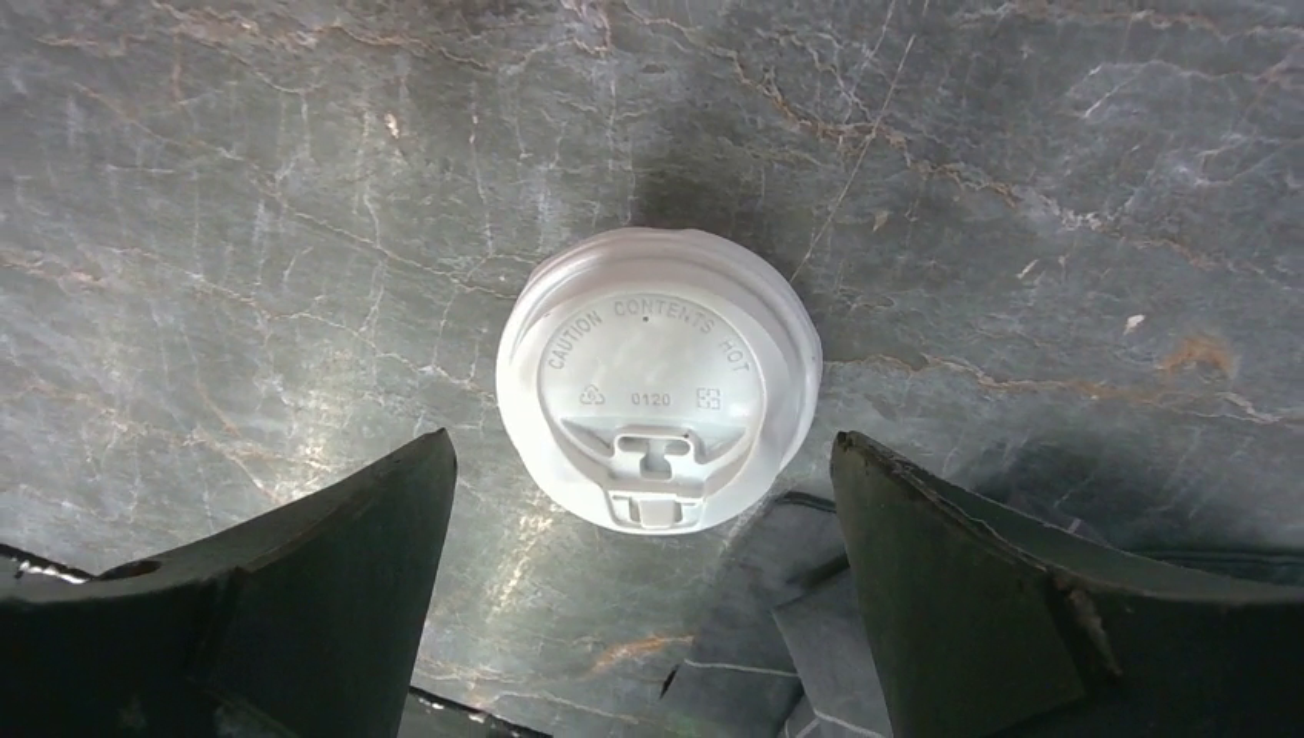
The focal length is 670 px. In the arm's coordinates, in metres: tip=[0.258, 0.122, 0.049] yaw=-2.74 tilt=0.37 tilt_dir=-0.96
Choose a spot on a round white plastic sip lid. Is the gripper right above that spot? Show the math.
Round white plastic sip lid: at (663, 362)
Going straight down, the gripper lands at: (651, 383)
Gap right in the picture: about 0.004 m
Gap up in the picture: about 0.006 m
Picture right, in the arm's axes = (cos(yaw), sin(yaw)) = (cos(-2.74), sin(-2.74)) = (-0.920, -0.391)
Picture up, in the arm's axes = (-sin(yaw), cos(yaw)) = (0.391, -0.920)
Move = gap right * picture right + gap up * picture up = 0.004 * (-0.920, -0.391) + 0.006 * (0.391, -0.920) = (-0.001, -0.007) m
Goal = tip + move = (0.258, 0.122) + (-0.001, -0.007) = (0.257, 0.115) m
Length of the move = sqrt((-0.001)^2 + (-0.007)^2) = 0.007 m
Lined up (within 0.02 m)? 0.007 < 0.02, so yes
